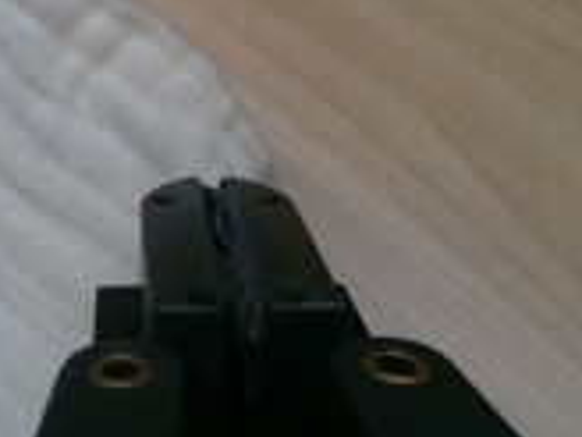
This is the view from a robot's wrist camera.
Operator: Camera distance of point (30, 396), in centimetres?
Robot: 12.7 cm
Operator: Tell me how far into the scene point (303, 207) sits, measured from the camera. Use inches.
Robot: 6.6 in
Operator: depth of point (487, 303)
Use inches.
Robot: 6.4 in
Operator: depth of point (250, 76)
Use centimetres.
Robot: 18.1 cm
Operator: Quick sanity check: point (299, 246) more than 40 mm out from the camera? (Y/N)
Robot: Y
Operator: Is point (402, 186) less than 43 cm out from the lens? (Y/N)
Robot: Y
